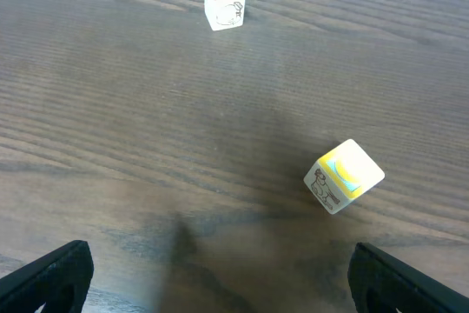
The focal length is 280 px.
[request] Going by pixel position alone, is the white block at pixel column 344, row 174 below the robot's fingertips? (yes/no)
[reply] No
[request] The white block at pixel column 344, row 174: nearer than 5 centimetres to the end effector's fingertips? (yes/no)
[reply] No
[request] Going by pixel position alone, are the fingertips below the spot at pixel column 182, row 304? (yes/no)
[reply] No
